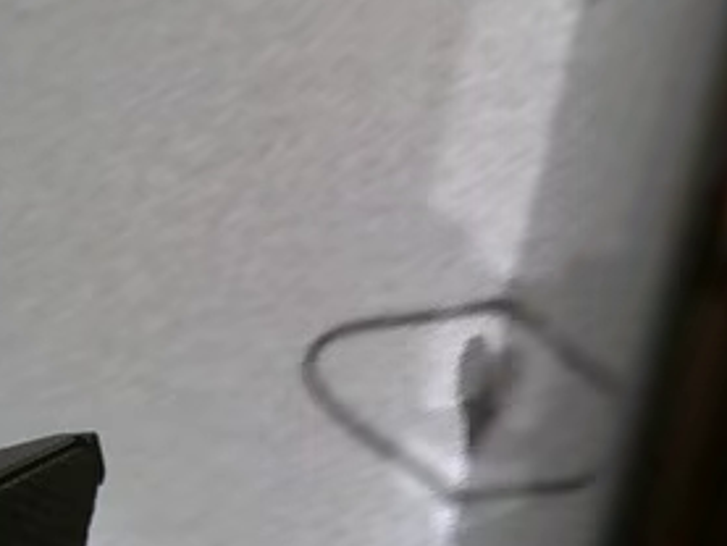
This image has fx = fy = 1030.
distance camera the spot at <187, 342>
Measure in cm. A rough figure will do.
That's 51 centimetres.
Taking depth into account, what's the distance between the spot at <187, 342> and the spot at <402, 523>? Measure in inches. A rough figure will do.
They're about 5 inches apart.
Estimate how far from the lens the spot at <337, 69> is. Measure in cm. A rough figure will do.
About 51 centimetres from the camera.
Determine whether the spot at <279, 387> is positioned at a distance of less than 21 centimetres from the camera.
no
